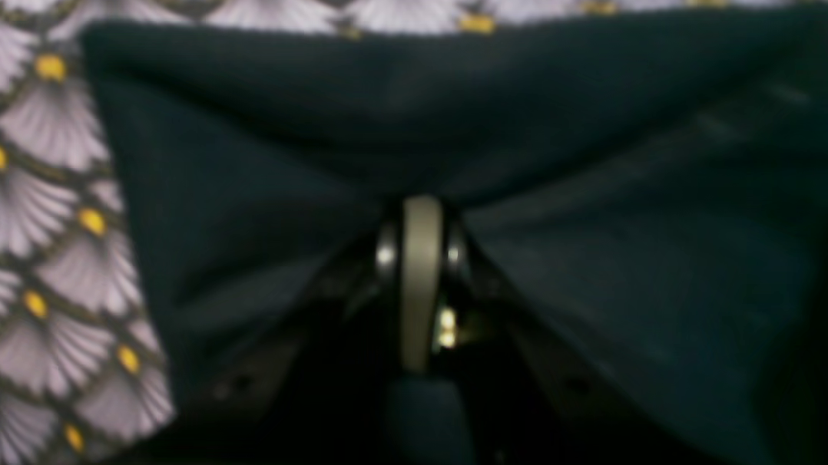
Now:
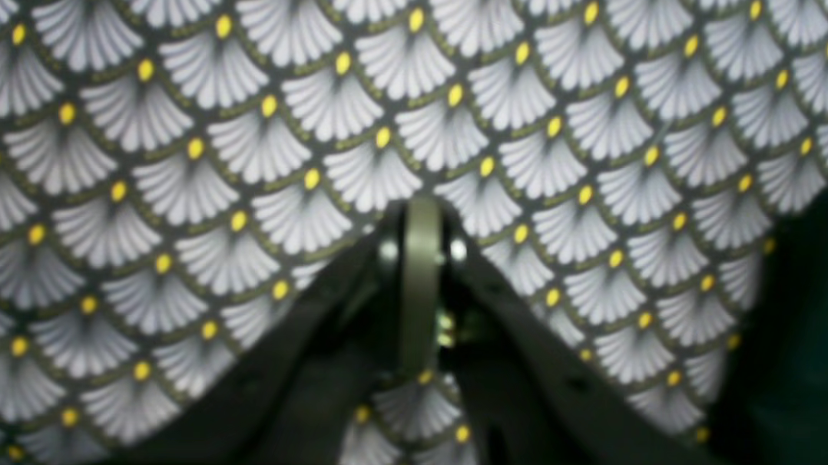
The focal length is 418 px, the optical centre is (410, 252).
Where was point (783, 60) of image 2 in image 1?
out of view
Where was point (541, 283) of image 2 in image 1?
[17, 291]
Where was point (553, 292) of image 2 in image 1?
[39, 296]
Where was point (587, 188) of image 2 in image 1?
[4, 149]
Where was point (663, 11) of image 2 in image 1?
out of view
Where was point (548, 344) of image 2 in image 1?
on the gripper
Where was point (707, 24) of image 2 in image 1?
out of view
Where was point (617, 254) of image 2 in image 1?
[98, 215]
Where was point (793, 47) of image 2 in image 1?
out of view
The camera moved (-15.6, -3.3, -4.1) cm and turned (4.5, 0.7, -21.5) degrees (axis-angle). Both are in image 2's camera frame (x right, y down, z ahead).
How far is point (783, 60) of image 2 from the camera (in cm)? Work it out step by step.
Same point in image 1: out of view, so can't triangulate
Depth by eye ≈ 15.1 cm
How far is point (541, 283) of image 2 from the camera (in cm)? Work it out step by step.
Same point in image 1: (17, 291)
Lens distortion: small
Without the rotation = (17, 291) rotated by (-4.5, -0.7, 21.5) degrees = (16, 175)
Parallax in x = 16 − 541 = -525 px
Pixels from centre = 16 − 410 = -394 px
Depth = (focal length × move right − pixels from centre × move ahead) / parallax = (418 × (-15.6) − (-394) × (-4.1)) / (-525) = (-6520.8 − 1615.4) / (-525) = -8136.2 / (-525) = 15.5 cm
